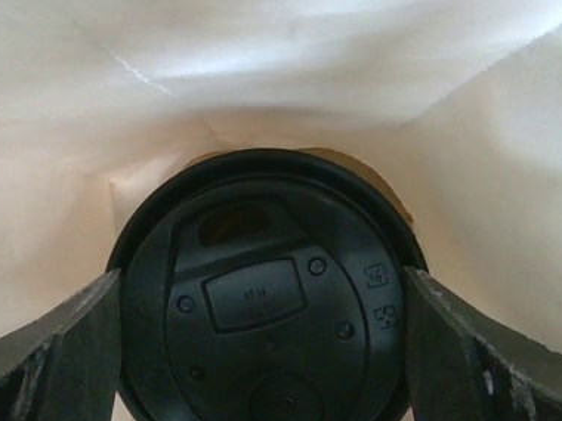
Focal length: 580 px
the takeout coffee at (261, 309)/the spot at (457, 368) closer to camera = the spot at (457, 368)
the spot at (305, 322)/the spot at (522, 384) closer to camera = the spot at (522, 384)
sensor-to-spot at (166, 195) distance = 0.156 m
depth reading for the spot at (193, 178) = 0.156 m
